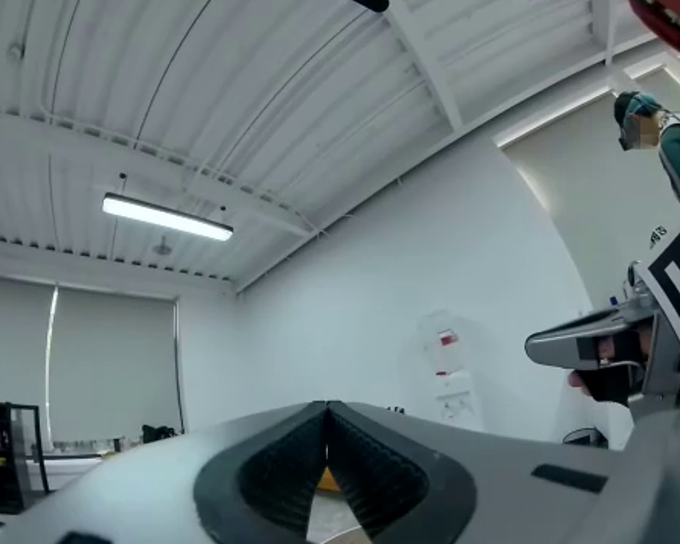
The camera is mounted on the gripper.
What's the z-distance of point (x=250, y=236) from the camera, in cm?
282.9 centimetres
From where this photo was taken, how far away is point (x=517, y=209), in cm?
151.7 centimetres
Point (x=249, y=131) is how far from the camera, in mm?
1614 millimetres
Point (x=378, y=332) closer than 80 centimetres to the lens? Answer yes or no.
no
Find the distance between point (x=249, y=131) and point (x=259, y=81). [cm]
41.5 centimetres
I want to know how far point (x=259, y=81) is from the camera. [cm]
129.2 centimetres
